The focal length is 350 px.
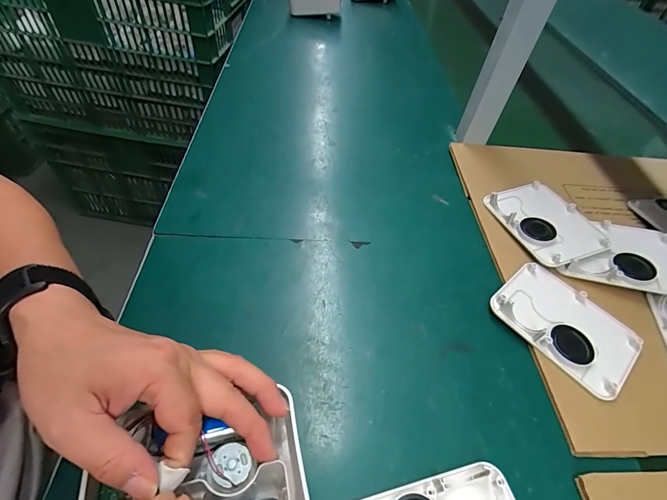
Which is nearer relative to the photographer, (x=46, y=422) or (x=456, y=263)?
(x=46, y=422)

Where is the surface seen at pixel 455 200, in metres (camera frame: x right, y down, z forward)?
(0.163, -0.066, 0.472)

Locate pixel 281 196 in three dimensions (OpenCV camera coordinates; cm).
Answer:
(-6.8, -7.0, 46.3)

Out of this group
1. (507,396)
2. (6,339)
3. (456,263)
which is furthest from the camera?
(456,263)

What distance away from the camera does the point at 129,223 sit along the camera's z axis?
4.331 ft

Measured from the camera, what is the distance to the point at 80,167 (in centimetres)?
117.7

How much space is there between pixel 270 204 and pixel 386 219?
5.78 inches

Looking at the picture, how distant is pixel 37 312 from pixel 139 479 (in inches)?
4.71

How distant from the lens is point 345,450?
27.4 cm

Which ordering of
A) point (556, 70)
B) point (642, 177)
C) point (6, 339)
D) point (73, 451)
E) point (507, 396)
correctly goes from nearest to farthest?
point (73, 451)
point (6, 339)
point (507, 396)
point (642, 177)
point (556, 70)

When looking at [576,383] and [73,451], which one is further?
[576,383]

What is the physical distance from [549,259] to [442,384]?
0.646 ft

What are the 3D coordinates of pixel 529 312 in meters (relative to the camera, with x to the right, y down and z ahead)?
(0.197, 0.063, 0.354)

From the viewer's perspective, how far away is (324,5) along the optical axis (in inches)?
32.64

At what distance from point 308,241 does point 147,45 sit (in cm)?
76.3

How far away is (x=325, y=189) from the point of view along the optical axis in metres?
0.475

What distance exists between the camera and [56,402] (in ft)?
0.605

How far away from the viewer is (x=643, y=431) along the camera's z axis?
296 mm

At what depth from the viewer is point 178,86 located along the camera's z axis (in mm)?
909

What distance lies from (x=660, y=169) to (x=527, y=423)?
519 millimetres

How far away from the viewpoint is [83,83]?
3.084ft

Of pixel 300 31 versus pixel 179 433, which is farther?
pixel 300 31

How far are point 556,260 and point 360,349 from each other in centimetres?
24.1
